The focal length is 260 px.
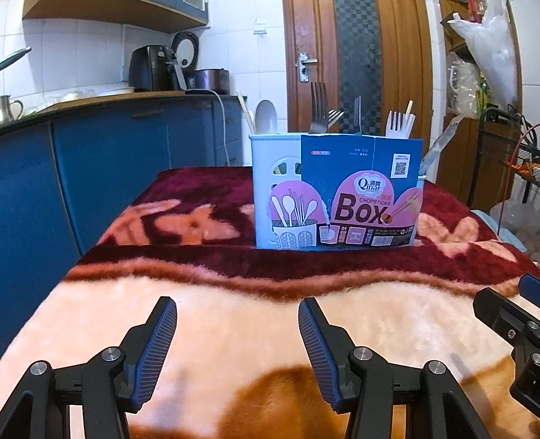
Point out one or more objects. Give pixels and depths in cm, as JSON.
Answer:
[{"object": "blanket", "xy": [246, 326], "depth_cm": 16.6}, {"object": "white spoon", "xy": [266, 117], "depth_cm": 26.8}, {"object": "wooden door", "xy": [356, 40], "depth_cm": 118.1}, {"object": "white plastic fork", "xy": [395, 125], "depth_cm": 28.2}]

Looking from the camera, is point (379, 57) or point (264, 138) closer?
point (264, 138)

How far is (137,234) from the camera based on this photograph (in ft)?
0.983

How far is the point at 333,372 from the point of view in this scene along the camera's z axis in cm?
7.0

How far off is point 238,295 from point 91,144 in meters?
0.638

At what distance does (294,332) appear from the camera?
0.161 metres

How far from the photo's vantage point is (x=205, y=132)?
3.793 feet

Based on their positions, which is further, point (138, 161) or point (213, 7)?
point (213, 7)

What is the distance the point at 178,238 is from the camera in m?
0.299

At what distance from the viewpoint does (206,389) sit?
0.395 ft

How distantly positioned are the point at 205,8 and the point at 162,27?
29.7 centimetres

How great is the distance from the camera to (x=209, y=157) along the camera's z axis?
1.223 metres

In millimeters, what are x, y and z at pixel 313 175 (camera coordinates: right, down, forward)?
(37, -38, 224)

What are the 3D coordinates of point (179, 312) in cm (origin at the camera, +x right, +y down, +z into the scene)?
(-6.5, 6.7, 17.4)

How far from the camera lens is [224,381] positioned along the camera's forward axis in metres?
0.127

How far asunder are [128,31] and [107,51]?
8.32 inches

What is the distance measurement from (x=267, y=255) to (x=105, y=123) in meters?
0.647

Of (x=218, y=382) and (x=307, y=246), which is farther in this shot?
(x=307, y=246)
